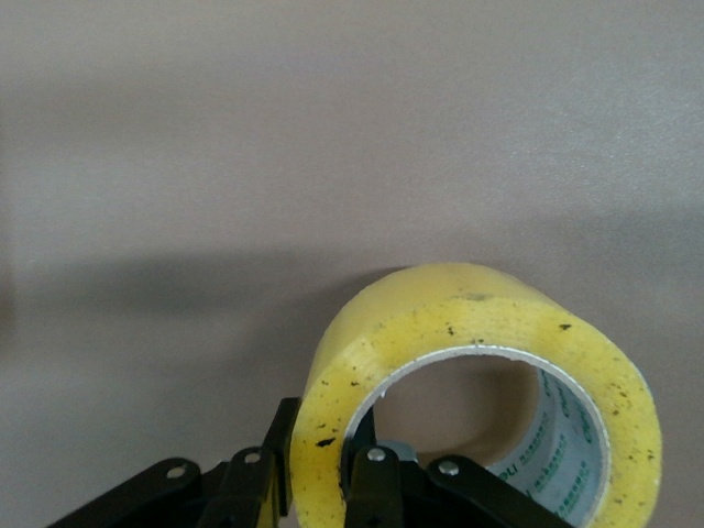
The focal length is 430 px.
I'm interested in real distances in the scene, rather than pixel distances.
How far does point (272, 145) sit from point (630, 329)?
182 millimetres

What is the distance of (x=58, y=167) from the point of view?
8.61 inches

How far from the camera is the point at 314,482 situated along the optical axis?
12.8cm

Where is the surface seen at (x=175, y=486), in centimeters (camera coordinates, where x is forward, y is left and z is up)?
(10.3, 4.4, -5.4)

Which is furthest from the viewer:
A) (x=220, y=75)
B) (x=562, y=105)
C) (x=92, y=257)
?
(x=92, y=257)

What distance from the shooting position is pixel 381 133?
193 millimetres

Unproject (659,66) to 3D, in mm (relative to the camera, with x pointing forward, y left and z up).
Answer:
(173, -125, 82)

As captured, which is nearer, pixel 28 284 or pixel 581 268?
pixel 581 268

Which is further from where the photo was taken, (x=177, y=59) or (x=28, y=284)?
(x=28, y=284)

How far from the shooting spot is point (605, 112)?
178 millimetres

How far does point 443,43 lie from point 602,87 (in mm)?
69

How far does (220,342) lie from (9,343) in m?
0.125

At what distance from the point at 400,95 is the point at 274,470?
0.516 ft

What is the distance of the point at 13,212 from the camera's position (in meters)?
0.225

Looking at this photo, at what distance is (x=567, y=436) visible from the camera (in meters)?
0.150

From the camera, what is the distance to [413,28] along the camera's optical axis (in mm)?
186

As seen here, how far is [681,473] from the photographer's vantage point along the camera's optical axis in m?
0.187
